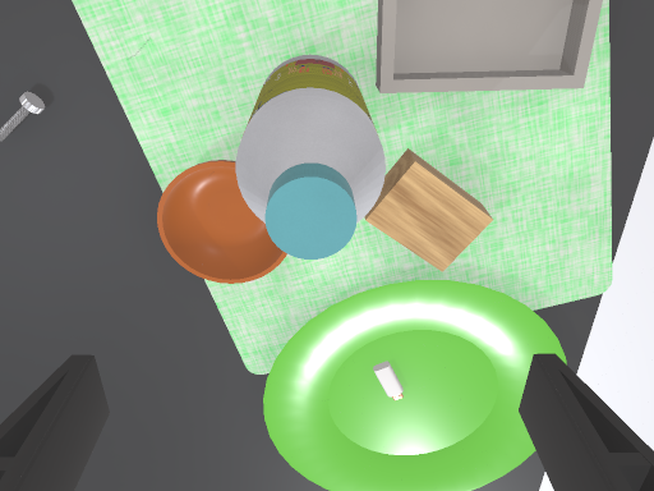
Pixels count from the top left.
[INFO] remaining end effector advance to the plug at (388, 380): 209 mm
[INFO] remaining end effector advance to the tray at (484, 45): 219 mm
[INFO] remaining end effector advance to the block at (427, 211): 198 mm
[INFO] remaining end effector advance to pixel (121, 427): 218 mm
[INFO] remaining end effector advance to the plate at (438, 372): 217 mm
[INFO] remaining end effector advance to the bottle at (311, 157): 94 mm
